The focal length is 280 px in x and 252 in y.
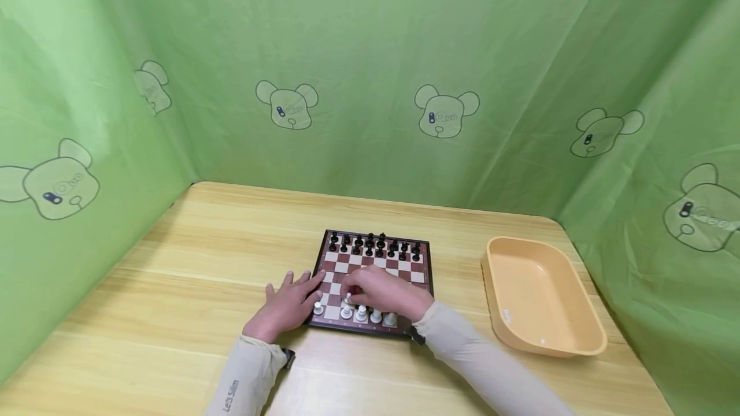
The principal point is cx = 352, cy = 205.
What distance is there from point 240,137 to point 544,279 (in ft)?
2.477

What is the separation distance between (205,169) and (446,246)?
2.167ft

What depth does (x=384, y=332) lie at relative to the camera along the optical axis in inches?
19.15

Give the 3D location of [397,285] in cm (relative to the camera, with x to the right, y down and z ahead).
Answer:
(6.8, 13.4, 42.3)

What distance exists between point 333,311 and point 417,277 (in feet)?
0.604

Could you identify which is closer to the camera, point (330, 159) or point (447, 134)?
point (447, 134)

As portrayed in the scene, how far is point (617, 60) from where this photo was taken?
18.40 inches

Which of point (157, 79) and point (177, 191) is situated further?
point (177, 191)

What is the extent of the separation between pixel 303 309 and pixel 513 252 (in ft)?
1.539

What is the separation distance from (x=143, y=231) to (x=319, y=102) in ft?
1.651

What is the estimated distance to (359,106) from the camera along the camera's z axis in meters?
0.574

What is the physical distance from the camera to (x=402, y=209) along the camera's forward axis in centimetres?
75.2

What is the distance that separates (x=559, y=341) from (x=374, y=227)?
0.424 metres

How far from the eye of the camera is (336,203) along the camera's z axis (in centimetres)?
74.8

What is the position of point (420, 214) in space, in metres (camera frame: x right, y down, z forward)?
(0.180, 0.023, 0.745)

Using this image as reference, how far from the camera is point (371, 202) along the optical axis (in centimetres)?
76.1

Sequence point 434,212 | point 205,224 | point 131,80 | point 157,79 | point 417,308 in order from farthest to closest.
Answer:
point 434,212 > point 205,224 > point 157,79 > point 131,80 > point 417,308

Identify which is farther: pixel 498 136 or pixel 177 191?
pixel 177 191

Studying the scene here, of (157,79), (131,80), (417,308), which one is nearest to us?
(417,308)

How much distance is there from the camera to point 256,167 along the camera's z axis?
72.8 centimetres

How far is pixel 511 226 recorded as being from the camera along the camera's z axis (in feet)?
2.372

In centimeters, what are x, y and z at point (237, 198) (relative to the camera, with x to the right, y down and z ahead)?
(-30.2, -2.2, 73.1)

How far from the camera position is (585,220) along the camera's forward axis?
662 millimetres
